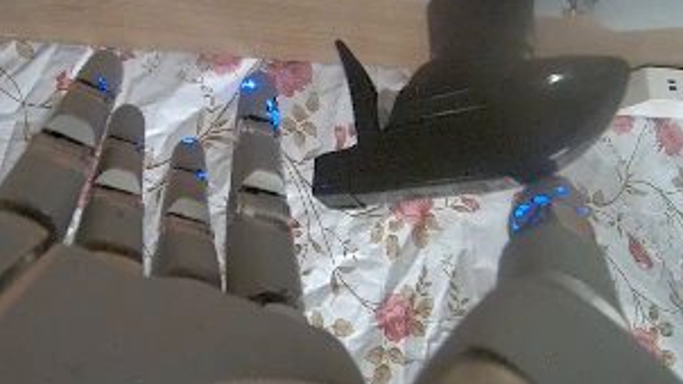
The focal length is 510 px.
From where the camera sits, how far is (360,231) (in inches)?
24.05

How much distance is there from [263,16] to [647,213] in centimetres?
59.3

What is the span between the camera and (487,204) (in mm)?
659

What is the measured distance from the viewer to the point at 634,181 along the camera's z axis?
0.79 m

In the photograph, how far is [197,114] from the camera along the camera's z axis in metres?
0.58

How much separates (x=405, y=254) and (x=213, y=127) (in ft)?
0.88

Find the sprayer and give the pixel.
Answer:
(478, 111)

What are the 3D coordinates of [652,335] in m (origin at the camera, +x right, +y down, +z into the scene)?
(0.364, 0.157, 0.689)

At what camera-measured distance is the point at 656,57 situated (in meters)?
0.72

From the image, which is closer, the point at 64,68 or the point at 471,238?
the point at 64,68

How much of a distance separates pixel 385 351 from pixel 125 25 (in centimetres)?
43.9

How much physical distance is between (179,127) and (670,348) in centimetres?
64.1

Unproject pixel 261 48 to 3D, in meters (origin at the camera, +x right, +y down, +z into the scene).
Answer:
(-0.099, -0.159, 0.588)

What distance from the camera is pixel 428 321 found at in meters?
0.61

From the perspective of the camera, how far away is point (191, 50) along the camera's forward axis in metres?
0.58

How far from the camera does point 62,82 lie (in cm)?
53.2
